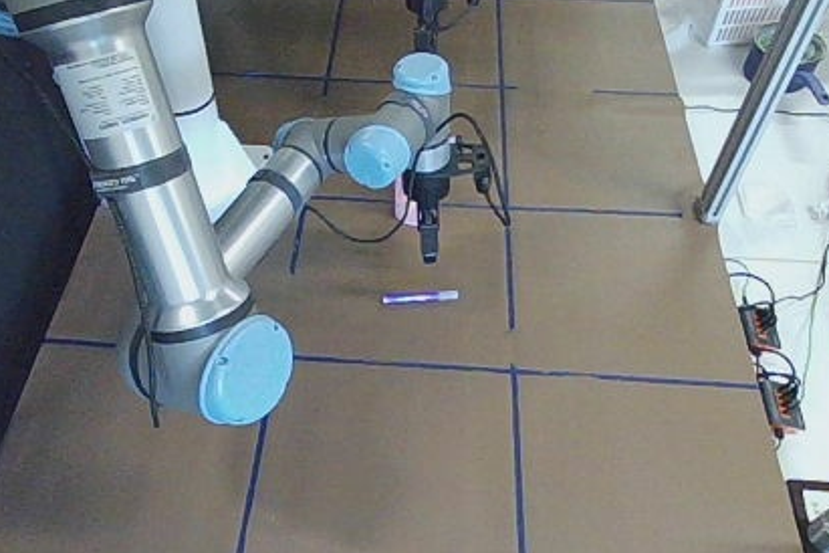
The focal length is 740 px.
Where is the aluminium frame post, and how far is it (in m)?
(763, 112), 1.236 m
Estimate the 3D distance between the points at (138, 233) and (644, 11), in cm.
169.6
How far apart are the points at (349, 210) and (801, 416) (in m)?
0.897
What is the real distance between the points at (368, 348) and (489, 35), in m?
1.014
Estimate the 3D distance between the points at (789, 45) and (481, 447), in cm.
77.0
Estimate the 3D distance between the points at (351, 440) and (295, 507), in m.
0.139
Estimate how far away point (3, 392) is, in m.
1.340
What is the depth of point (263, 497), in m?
1.105
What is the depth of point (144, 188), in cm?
67.1
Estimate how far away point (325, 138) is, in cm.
100.7
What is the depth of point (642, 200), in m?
1.480
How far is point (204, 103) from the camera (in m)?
1.279
